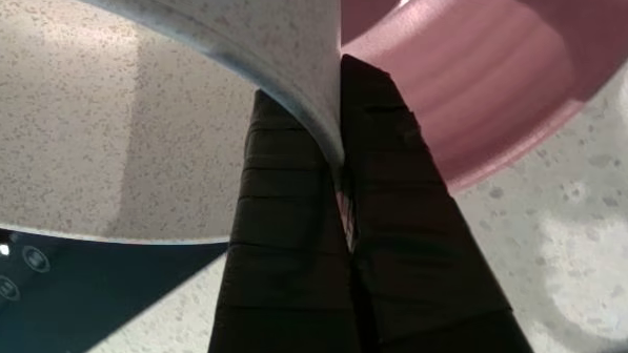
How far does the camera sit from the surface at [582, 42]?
About 14.9 centimeters
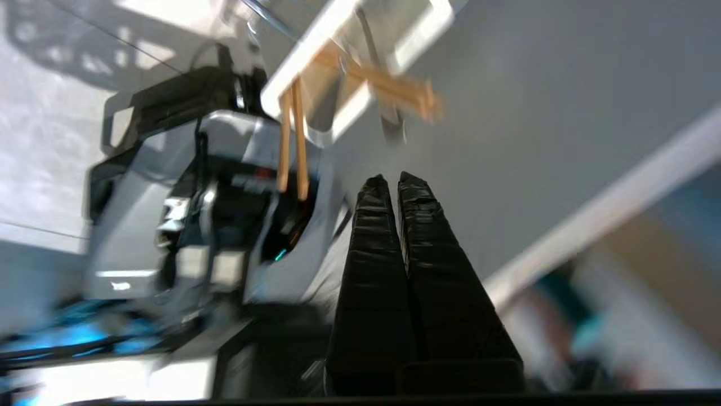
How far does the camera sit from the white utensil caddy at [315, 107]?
About 34.6 centimeters
